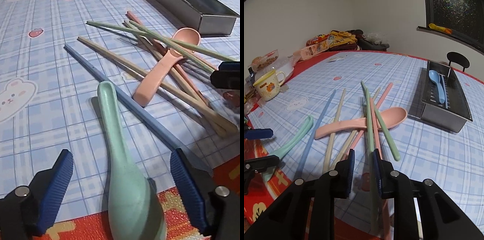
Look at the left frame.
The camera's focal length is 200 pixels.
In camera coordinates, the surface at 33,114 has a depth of 17 centimetres.
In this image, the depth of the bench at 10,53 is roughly 23 centimetres.
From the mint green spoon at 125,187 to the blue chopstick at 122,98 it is 9 centimetres.
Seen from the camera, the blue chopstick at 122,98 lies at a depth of 18 centimetres.
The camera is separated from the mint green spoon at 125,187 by 12 centimetres.
